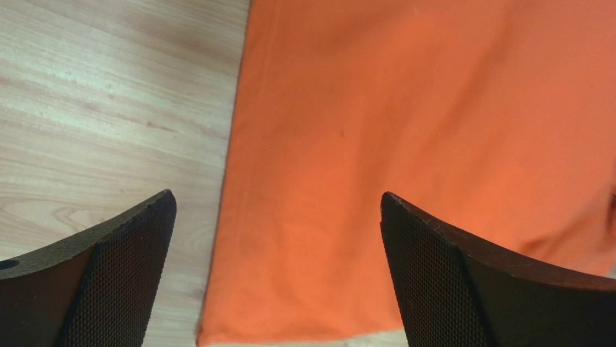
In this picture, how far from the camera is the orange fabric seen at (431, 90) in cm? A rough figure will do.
29
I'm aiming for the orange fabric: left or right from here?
right
